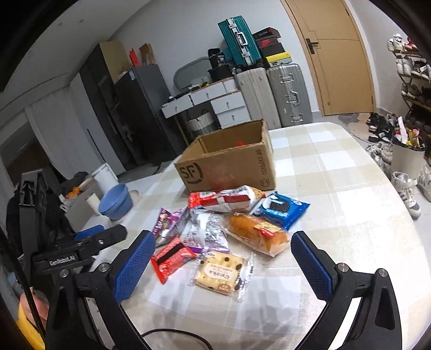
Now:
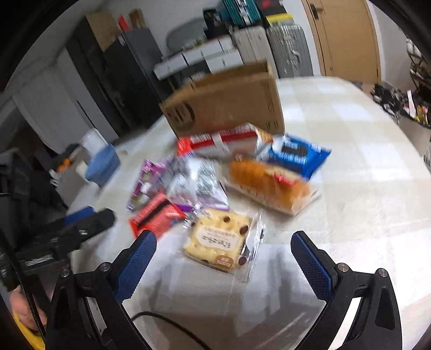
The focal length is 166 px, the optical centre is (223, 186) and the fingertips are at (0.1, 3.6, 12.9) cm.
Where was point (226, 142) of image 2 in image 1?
[227, 202]
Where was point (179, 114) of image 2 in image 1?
[190, 172]
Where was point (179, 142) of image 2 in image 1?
[190, 196]
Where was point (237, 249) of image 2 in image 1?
[234, 279]
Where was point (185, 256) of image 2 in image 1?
[195, 284]
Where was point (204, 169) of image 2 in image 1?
[210, 221]
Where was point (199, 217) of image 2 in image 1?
[206, 257]
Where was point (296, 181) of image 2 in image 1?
[275, 233]
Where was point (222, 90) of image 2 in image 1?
[224, 154]
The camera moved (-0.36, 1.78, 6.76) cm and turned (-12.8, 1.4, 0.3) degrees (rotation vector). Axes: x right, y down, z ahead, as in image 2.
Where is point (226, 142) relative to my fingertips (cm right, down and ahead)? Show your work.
Match in image 1: (227, 202)
Lens distortion: small
Corrected for the turn = (227, 202) rotated by (12.8, -1.4, -0.3) degrees = (223, 165)
Parallax in y = 165 − 142 = 23 px
Pixels from centre = 165 − 186 = -21 px
Depth = (focal length × move down − pixels from centre × move ahead) ÷ parallax = (166 × 1.78 − (-21) × 6.76) ÷ 23 = (295.48 − (-141.96)) ÷ 23 = 437.44 ÷ 23 = 19.0 cm
Right of the camera = (x − centre x) × depth ÷ focal length = (226 − 223) × 19.0 ÷ 166 = 0.3 cm
Down from the camera = (y − centre y) × depth ÷ focal length = (142 − 186) × 19.0 ÷ 166 = -5.0 cm
From the fingertips = (right, down, depth) − fingertips = (0.3, -5.0, 19.0) − (0.1, 3.6, 12.9) = (0.2, -8.6, 6.1) cm
Between the fingers? no
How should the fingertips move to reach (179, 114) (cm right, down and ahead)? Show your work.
Match in image 1: (190, 172)
Lens distortion: too large to triangulate
Depth by eye ≈ 26.1 cm
Right of the camera ≈ -7.5 cm
Down from the camera ≈ -12.4 cm
From the fingertips = (right, down, depth) − fingertips = (-7.5, -12.4, 26.1) − (0.1, 3.6, 12.9) = (-7.6, -16.0, 13.2) cm
Between the fingers? no
